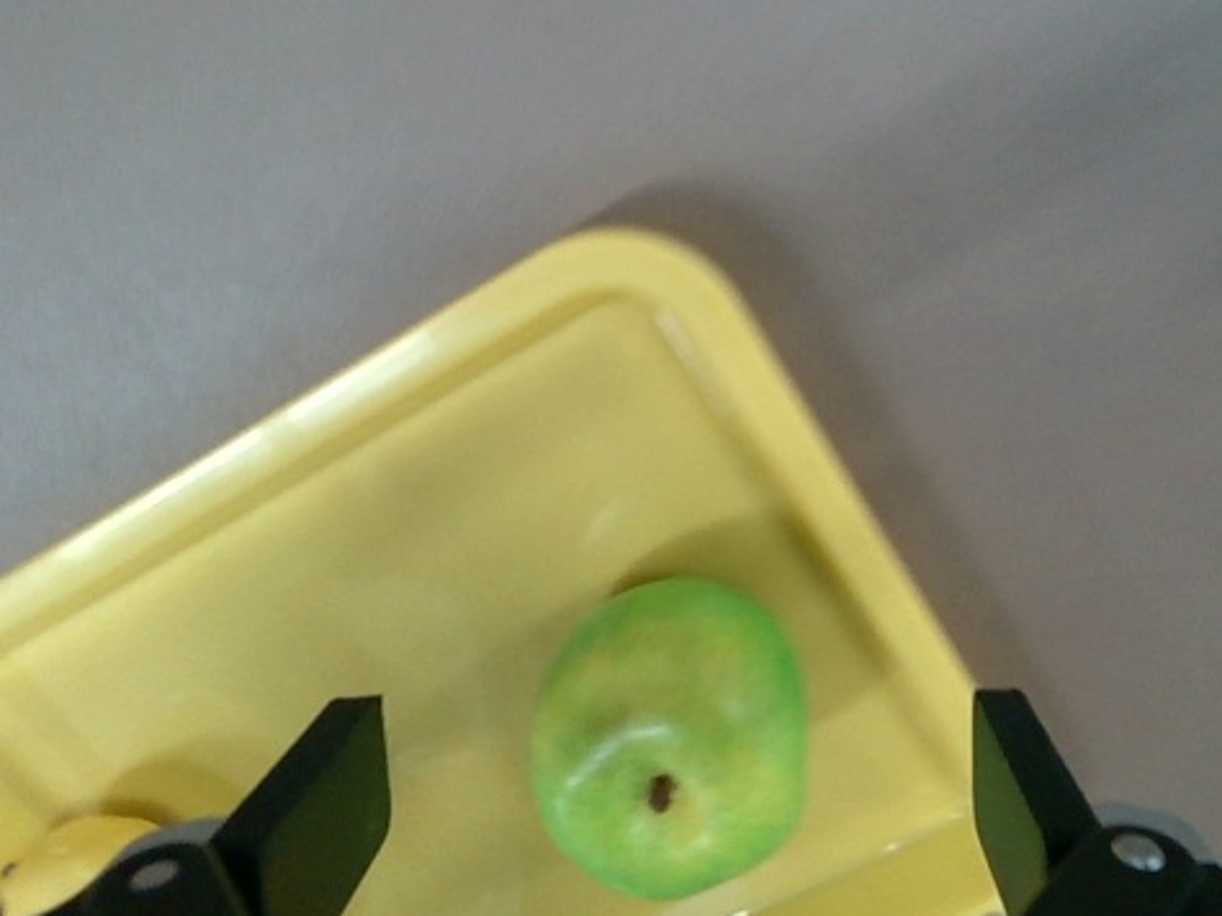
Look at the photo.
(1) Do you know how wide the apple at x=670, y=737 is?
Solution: about 7.3 centimeters
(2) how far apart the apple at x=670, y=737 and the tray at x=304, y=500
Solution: about 13.6 centimeters
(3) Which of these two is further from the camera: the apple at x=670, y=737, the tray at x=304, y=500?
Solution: the tray
